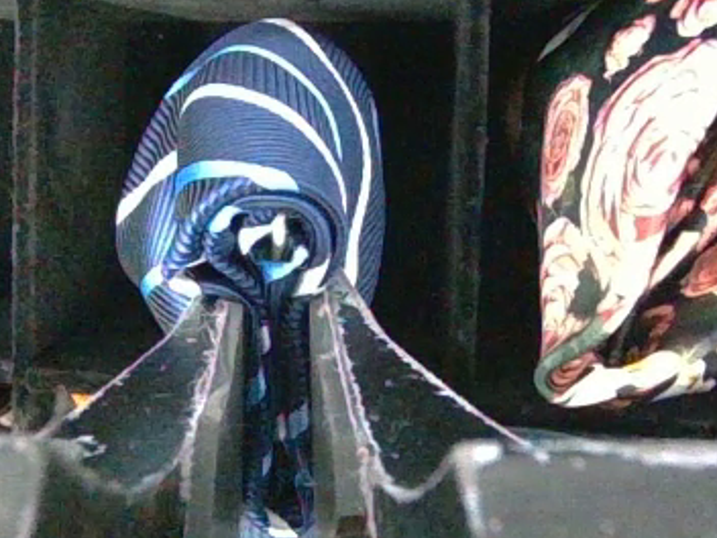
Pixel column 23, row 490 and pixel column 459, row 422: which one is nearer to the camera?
Pixel column 23, row 490 is nearer the lens.
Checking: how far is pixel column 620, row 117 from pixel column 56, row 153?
Just about 10.7 cm.
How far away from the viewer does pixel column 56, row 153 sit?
About 17.3 cm.
